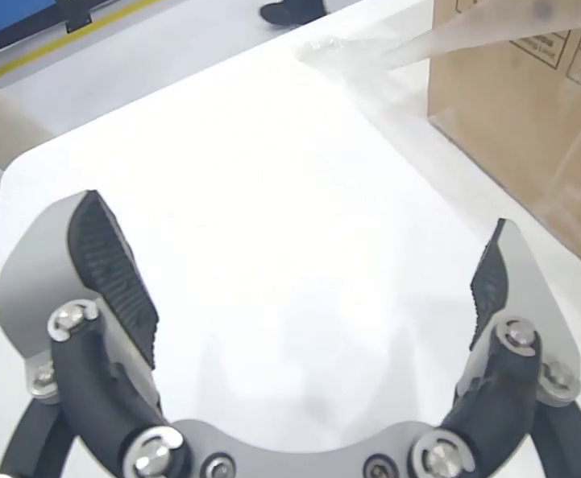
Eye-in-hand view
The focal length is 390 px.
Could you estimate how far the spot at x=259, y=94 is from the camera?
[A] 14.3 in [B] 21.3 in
[A]
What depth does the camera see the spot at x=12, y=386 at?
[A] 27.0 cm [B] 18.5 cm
[A]
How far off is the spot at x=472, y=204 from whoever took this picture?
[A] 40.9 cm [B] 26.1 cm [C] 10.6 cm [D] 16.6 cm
[B]
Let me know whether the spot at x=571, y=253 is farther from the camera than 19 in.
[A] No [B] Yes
[A]
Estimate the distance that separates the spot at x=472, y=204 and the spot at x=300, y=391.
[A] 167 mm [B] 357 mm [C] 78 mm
[A]
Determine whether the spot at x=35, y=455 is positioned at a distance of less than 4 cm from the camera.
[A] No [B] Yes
[A]
